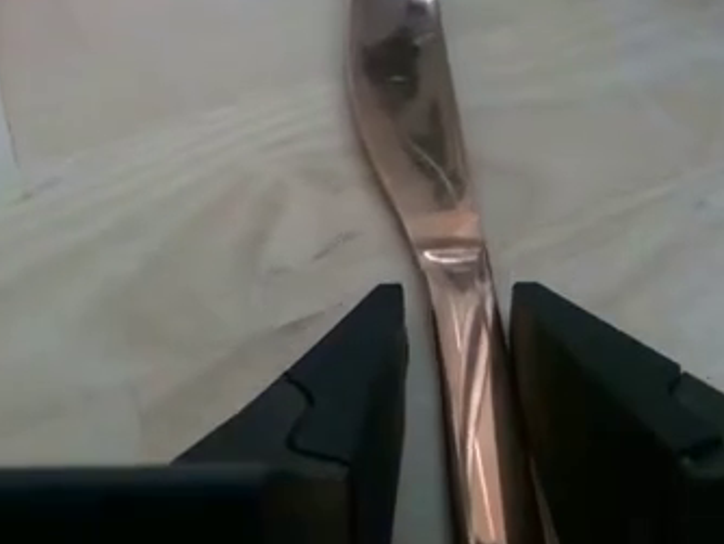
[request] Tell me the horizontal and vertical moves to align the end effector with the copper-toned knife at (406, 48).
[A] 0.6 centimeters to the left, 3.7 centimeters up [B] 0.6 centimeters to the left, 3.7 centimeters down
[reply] [A] 0.6 centimeters to the left, 3.7 centimeters up
